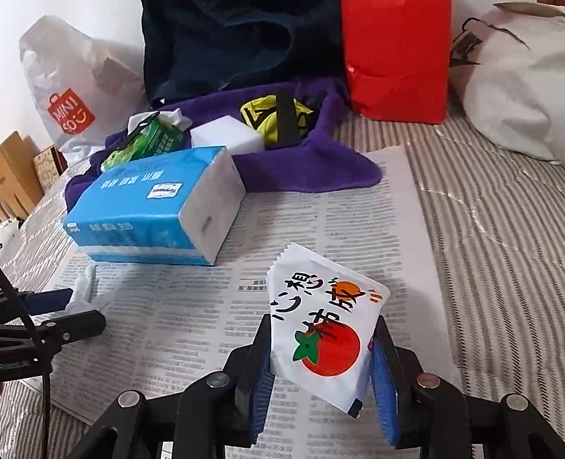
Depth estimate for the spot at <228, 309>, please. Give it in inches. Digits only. 7.4
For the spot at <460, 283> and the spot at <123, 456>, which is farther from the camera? spot at <460, 283>
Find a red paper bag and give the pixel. <395, 13>
